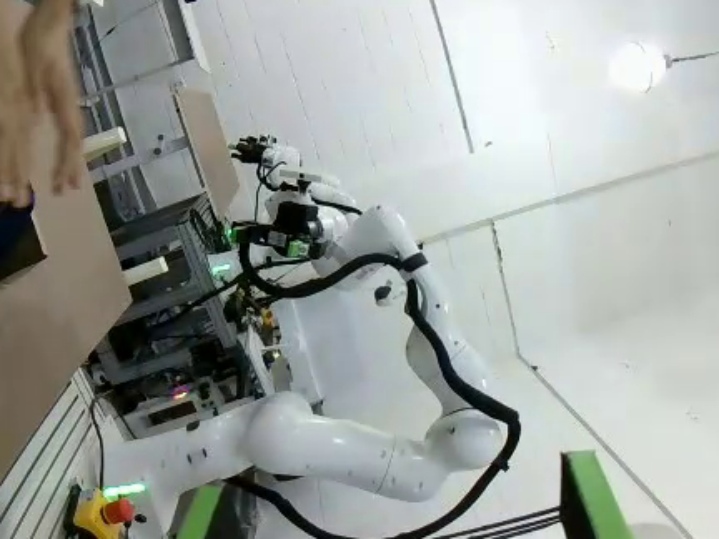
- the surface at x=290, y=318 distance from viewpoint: 2.9 metres
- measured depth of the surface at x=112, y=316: 1.0 metres
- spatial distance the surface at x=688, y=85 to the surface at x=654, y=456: 3.0 metres
